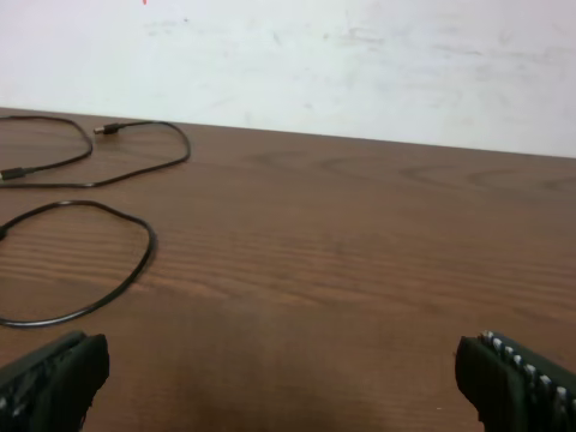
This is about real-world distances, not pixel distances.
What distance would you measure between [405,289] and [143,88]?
465mm

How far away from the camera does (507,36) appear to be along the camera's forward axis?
0.524m

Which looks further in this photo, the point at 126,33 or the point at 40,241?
the point at 126,33

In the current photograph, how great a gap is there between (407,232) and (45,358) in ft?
1.236

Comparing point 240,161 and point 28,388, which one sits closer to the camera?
point 28,388

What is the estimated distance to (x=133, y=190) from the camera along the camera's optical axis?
0.432 m

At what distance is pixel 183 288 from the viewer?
1.040ft

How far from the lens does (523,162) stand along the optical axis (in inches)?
23.11

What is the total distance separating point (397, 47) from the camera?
0.533 m

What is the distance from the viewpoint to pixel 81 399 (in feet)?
0.270

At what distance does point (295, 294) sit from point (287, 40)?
369 millimetres

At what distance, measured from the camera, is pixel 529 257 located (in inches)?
15.46

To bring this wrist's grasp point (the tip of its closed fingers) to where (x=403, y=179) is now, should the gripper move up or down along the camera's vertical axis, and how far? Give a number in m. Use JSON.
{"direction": "up", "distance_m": 0.081}

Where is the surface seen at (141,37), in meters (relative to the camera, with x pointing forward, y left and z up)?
(0.533, 0.203, 0.245)

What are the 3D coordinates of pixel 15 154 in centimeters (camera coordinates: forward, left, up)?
(47.5, 33.7, 7.6)

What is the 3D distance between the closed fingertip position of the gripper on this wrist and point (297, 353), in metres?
0.191

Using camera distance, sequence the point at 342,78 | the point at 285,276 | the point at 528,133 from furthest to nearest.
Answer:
the point at 528,133 → the point at 342,78 → the point at 285,276

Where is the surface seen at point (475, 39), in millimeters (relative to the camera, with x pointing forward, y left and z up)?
(526, -255, 240)

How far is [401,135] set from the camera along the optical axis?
0.601 m

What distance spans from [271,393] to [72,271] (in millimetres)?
195

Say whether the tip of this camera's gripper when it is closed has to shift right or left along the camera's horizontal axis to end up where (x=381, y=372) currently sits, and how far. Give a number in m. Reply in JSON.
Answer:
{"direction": "right", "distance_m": 0.066}

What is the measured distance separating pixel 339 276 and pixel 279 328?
0.079m

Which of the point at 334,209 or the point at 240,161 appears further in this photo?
the point at 240,161

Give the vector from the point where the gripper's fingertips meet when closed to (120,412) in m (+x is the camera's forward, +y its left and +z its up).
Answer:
(0.135, 0.099, -0.083)

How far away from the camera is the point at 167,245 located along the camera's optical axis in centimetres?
35.9

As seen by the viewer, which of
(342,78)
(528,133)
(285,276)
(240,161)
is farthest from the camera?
(528,133)

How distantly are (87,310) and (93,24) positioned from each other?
16.70 inches
